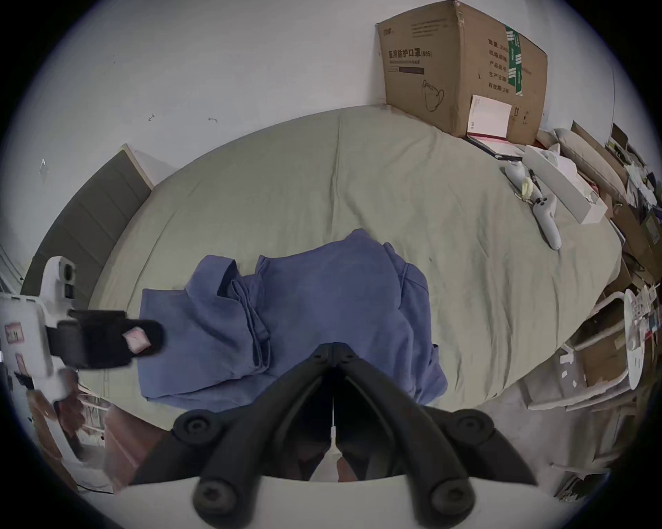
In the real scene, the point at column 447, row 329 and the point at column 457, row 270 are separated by 80 mm, point to point.
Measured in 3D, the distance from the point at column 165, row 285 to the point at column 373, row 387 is 408 mm.
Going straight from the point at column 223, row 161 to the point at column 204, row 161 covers 236 mm.
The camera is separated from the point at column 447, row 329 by 177 mm.
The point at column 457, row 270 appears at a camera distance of 214 mm.
